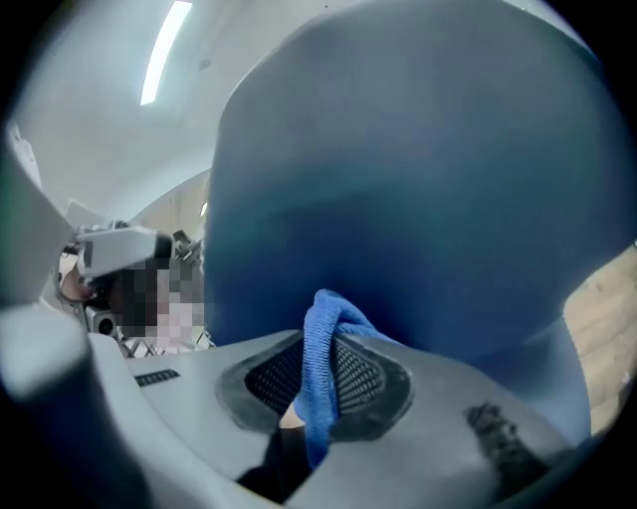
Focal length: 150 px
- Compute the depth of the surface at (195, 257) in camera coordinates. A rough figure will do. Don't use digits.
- Forty-one inches
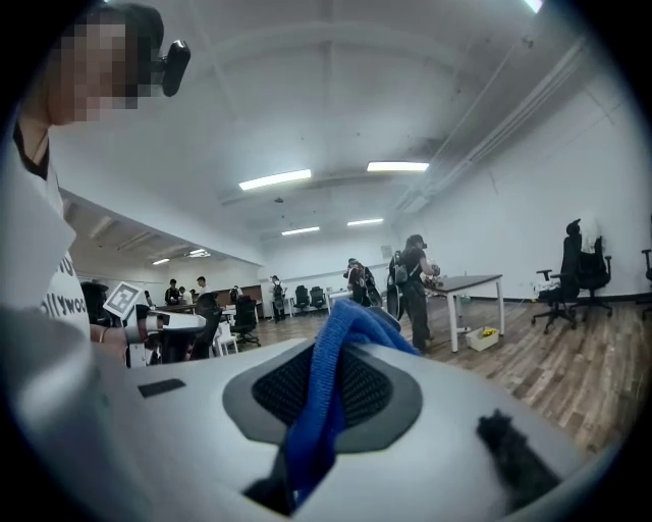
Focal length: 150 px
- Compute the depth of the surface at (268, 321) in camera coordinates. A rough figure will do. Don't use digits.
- Two hundred four inches
